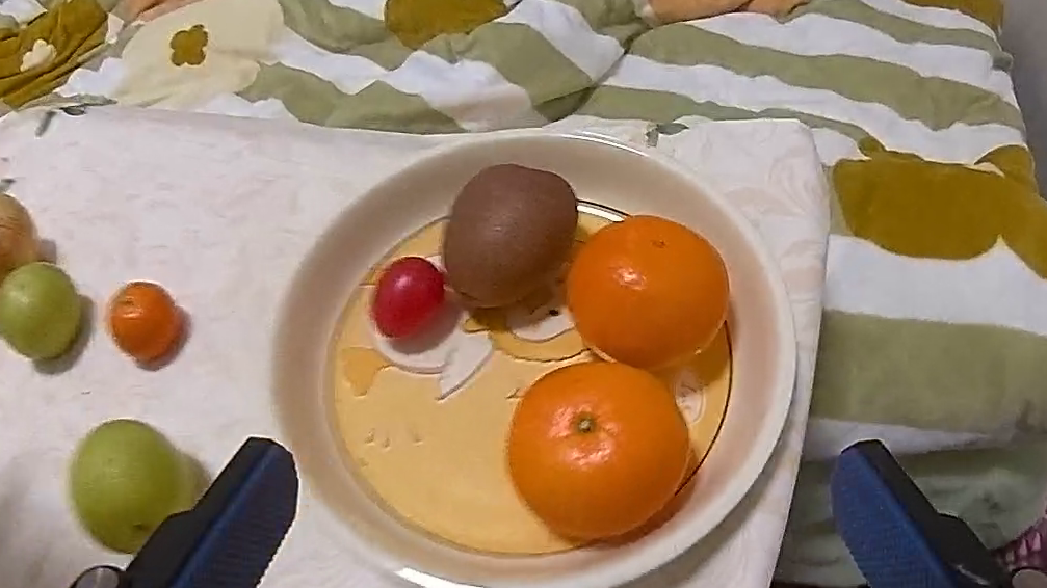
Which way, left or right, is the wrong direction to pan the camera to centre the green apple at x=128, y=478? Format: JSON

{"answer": "right"}

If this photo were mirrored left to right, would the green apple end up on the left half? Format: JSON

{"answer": "no"}

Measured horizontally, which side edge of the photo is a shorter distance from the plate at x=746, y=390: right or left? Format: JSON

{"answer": "right"}

